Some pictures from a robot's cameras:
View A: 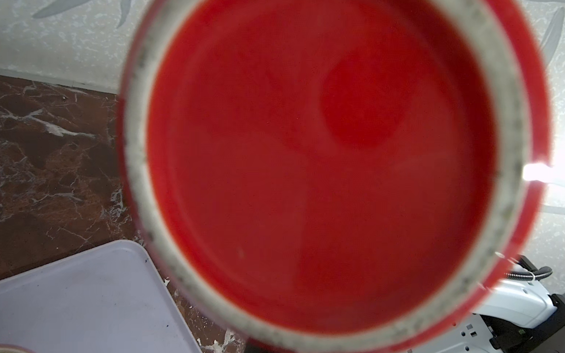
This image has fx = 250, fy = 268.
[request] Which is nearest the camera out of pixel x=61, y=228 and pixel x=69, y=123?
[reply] Pixel x=61, y=228
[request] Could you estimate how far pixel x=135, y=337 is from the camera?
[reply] 35.2 centimetres
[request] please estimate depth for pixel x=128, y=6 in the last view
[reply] 47.9 centimetres
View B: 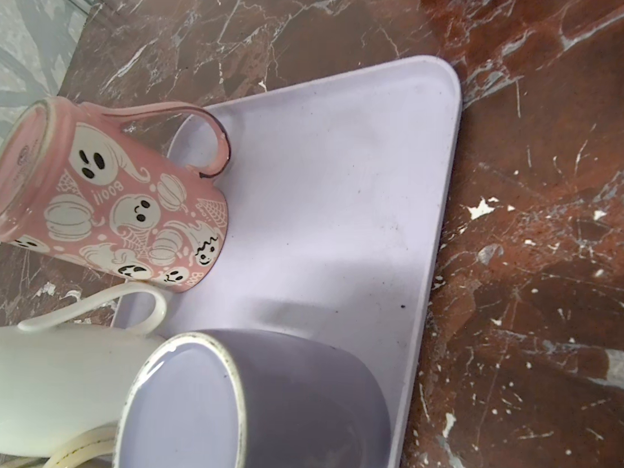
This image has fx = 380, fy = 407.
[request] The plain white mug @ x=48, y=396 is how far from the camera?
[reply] 22.7 centimetres
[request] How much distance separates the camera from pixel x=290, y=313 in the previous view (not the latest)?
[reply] 7.5 centimetres
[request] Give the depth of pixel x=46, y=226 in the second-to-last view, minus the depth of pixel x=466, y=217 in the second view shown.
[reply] 16.3 centimetres
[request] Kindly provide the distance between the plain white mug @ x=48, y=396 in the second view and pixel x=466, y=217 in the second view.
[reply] 24.8 centimetres
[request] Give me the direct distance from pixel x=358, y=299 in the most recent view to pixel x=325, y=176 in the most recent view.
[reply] 8.7 centimetres
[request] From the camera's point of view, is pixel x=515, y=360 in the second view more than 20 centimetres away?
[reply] No
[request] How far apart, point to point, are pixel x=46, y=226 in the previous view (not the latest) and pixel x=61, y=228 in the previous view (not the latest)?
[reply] 1.5 centimetres
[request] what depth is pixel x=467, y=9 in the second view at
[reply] 23.8 centimetres
